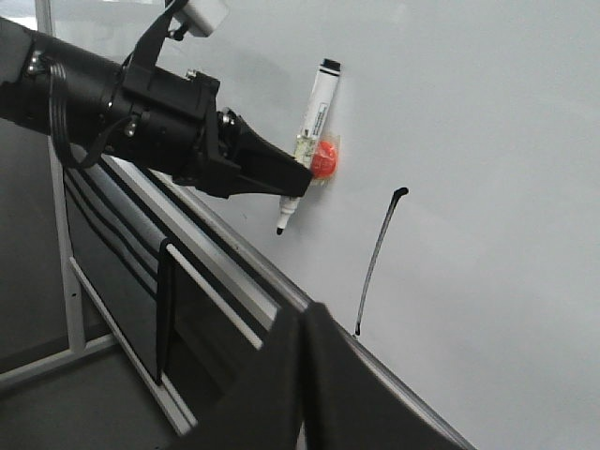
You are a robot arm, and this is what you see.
From the lens, the point at x=7, y=289 is about 1.015 m away.
The Euclidean distance from the point at x=475, y=401 to the point at x=7, y=289 measures 1.046 m.
The camera sees the point at x=427, y=405 at a depth of 0.329 m.
